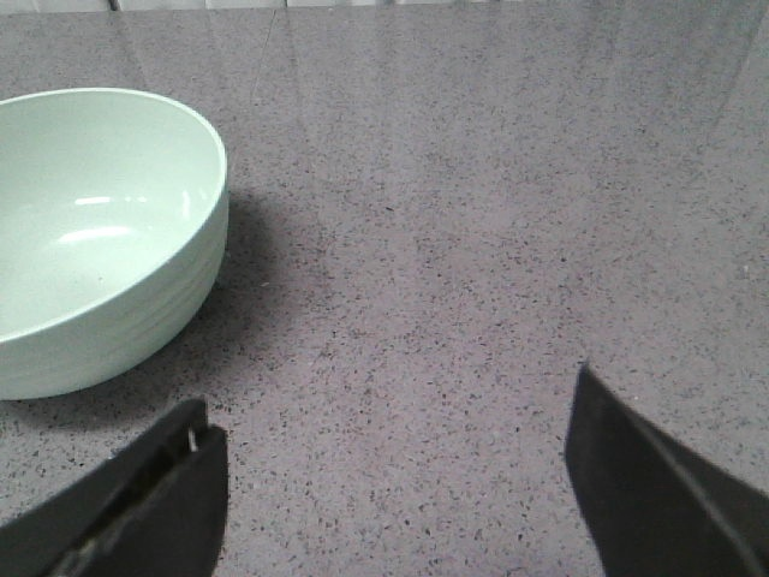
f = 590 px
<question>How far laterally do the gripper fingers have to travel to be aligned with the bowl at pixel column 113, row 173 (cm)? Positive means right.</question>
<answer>-17.7</answer>
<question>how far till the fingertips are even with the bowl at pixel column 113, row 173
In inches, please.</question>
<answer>11.2</answer>
